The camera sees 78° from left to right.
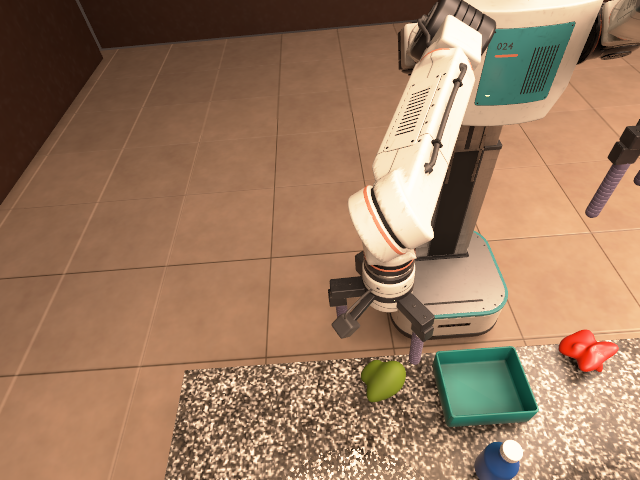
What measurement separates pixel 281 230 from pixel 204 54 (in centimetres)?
269.7

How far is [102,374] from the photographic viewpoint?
187.5cm

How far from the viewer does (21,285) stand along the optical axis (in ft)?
7.429

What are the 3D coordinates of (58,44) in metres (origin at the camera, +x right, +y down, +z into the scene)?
(-2.299, -1.719, 3.499)

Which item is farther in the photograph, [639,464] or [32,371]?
[32,371]

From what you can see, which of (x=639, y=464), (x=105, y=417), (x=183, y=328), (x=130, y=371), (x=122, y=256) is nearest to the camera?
(x=639, y=464)

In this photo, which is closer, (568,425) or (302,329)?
(568,425)

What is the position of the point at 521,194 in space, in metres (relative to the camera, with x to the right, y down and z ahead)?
(1.244, -0.281, 2.457)

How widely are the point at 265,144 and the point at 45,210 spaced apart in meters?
1.559

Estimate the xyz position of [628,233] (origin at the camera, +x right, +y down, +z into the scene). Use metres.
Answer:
(1.705, -0.036, 2.200)

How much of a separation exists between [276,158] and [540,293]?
1.874 meters

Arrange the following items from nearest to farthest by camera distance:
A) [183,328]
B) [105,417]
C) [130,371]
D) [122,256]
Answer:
[105,417] < [130,371] < [183,328] < [122,256]

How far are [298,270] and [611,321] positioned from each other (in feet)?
5.043

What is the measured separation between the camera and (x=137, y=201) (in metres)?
2.670

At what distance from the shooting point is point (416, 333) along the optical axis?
520 mm

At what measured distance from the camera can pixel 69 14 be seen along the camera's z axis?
3.692 m

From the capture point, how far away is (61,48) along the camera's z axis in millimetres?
3536

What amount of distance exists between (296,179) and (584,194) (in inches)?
70.64

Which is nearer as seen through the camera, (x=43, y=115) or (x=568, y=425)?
(x=568, y=425)

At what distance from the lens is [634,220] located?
2.258 m

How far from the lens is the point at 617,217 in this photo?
2281 millimetres

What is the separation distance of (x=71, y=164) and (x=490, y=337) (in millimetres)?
3079

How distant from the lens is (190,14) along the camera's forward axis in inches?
164.19
